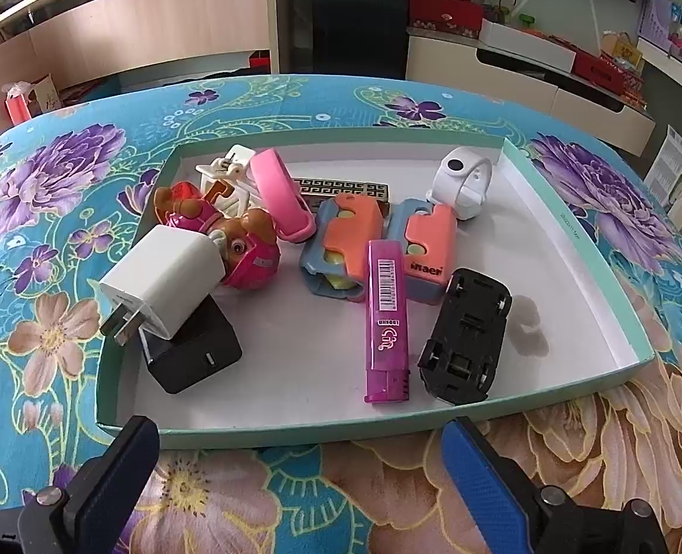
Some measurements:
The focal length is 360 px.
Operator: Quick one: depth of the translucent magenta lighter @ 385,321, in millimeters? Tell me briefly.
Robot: The camera is 166 millimeters from the translucent magenta lighter @ 385,321.
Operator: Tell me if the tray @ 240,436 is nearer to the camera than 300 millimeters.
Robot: Yes.
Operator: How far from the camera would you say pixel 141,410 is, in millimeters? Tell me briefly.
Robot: 147 millimeters, roughly.
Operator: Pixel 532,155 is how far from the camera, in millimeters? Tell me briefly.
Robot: 337 millimeters, roughly.
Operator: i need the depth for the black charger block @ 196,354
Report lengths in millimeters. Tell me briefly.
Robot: The black charger block @ 196,354 sits about 150 millimeters away.
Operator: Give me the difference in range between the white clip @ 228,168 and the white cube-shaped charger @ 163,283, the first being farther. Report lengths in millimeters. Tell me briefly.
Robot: by 80 millimeters
